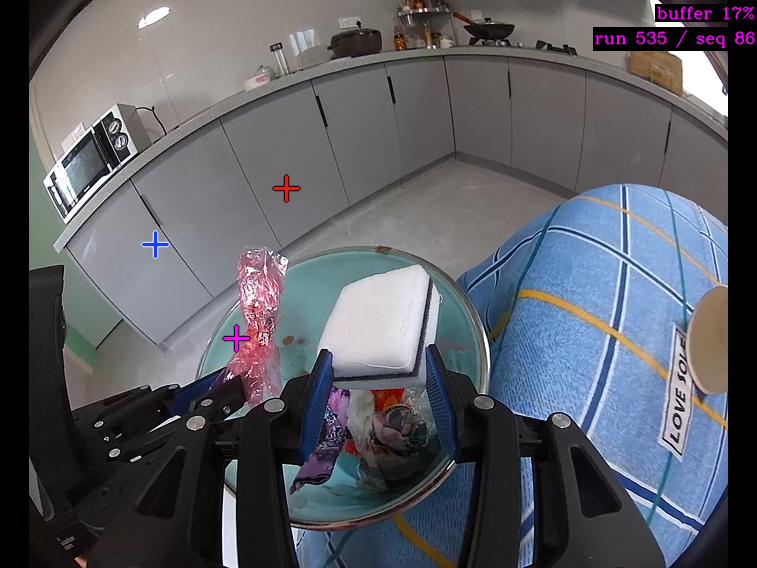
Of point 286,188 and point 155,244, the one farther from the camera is point 286,188.
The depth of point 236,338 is 9 inches.
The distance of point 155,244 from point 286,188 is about 23 inches.
